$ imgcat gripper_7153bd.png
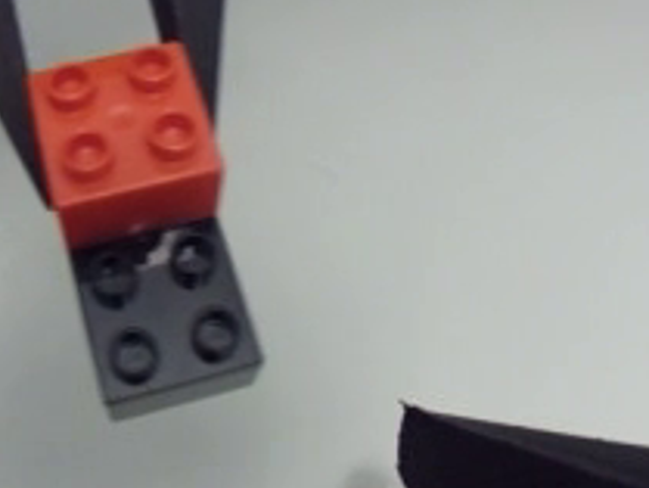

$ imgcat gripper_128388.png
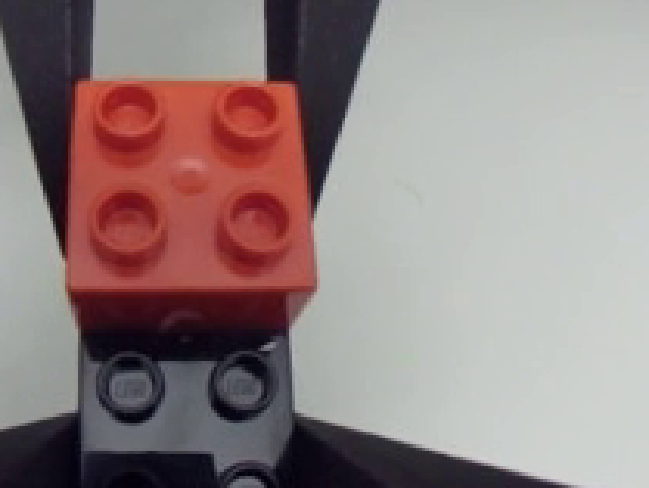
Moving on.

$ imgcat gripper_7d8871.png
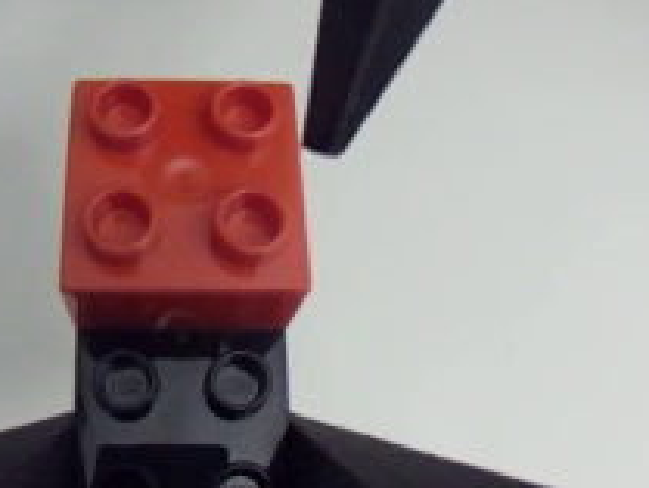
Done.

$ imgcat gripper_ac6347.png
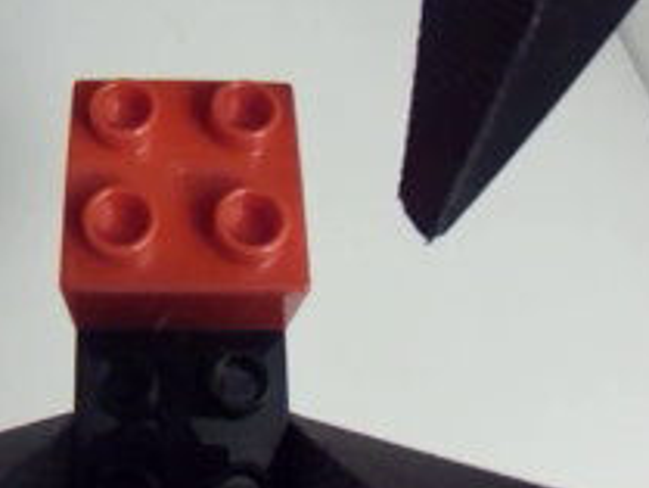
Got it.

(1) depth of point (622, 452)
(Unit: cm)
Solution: 41.6 cm.
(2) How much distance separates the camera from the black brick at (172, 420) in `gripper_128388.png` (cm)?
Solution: 9.9 cm.
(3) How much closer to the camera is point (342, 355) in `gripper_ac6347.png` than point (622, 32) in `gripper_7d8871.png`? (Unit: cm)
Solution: 19.4 cm.
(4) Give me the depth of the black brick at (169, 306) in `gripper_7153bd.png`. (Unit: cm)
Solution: 13.2 cm.
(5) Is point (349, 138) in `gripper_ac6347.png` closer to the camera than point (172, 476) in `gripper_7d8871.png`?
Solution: No.
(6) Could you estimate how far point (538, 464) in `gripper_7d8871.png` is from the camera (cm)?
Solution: 28.0 cm.
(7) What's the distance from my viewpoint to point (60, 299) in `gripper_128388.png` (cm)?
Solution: 33.5 cm.
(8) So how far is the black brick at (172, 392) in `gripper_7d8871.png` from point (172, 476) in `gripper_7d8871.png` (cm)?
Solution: 1.3 cm.
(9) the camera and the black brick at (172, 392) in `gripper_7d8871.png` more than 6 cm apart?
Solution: Yes.
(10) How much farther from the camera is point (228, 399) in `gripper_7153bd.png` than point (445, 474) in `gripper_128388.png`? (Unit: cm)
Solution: 25.3 cm.
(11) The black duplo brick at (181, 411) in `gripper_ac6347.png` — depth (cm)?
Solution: 10.2 cm.
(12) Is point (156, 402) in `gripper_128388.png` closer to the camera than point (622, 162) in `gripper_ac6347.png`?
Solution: Yes.
